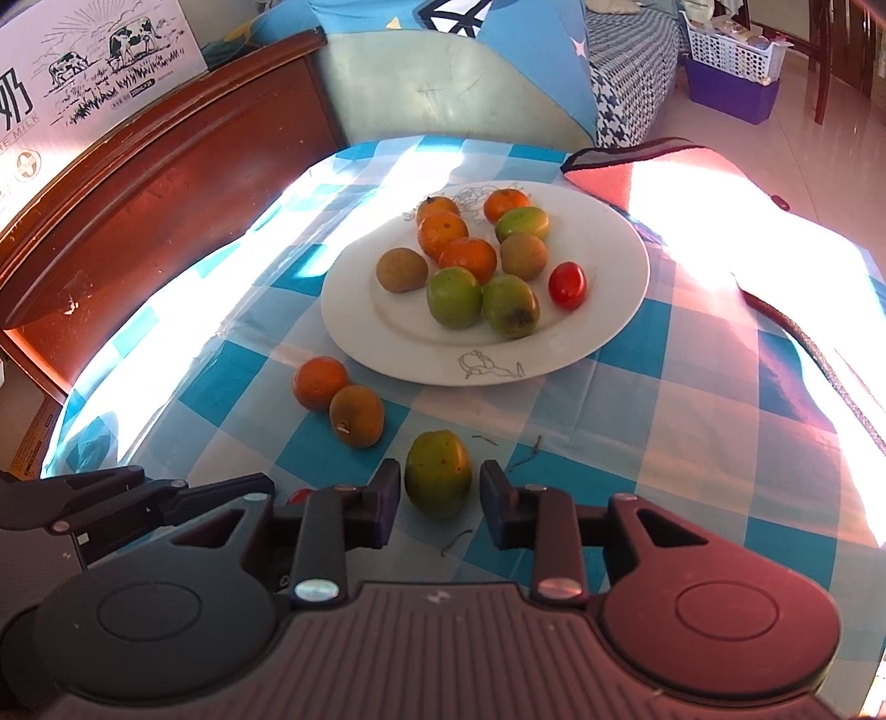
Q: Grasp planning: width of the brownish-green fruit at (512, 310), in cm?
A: 2.8
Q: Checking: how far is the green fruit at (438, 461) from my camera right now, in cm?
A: 14.0
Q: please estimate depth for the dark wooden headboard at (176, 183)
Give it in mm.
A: 308
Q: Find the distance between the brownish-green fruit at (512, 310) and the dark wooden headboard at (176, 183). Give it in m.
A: 0.343
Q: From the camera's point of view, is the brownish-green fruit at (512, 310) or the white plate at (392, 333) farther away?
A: white plate
